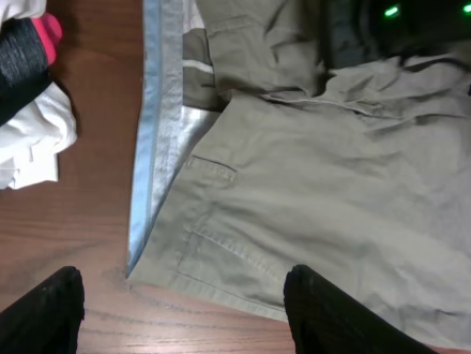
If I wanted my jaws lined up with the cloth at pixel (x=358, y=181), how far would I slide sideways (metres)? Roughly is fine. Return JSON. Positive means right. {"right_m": 0.18}
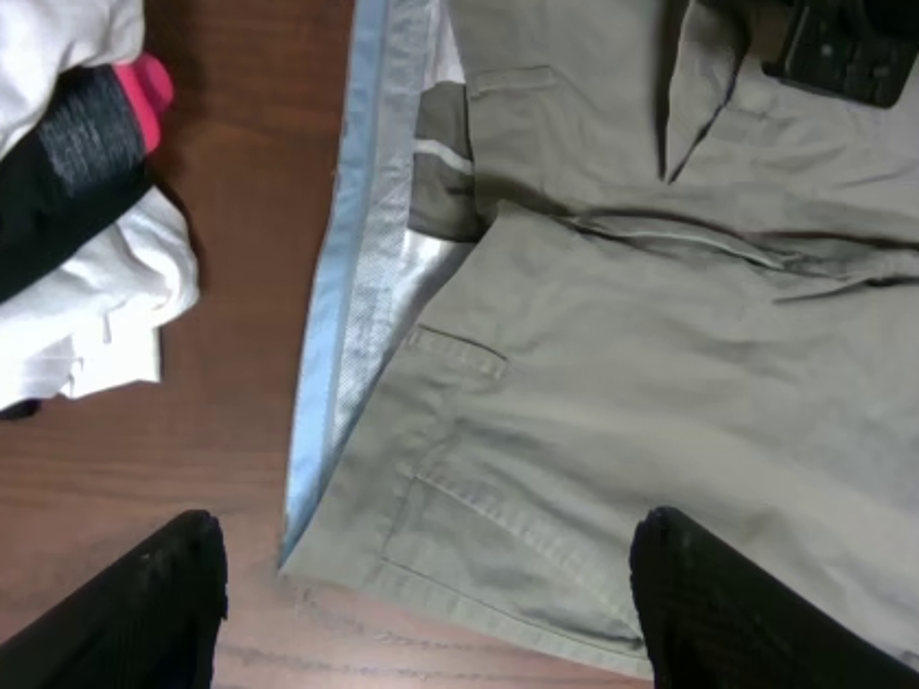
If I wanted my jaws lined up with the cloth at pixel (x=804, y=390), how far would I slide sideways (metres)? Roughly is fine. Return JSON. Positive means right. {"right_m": 0.20}
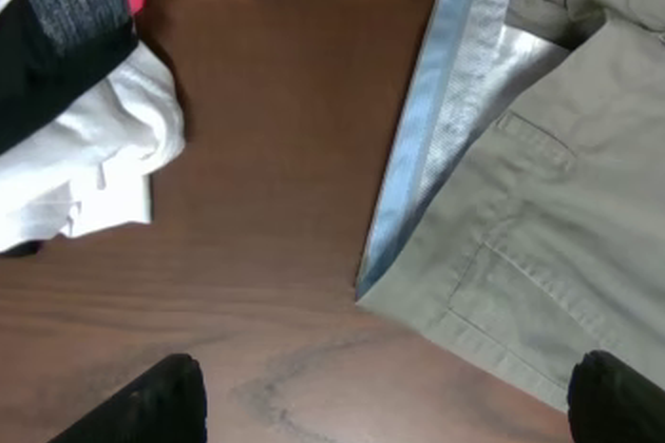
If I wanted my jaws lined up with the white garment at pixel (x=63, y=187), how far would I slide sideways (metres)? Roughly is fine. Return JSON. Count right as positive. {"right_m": -0.16}
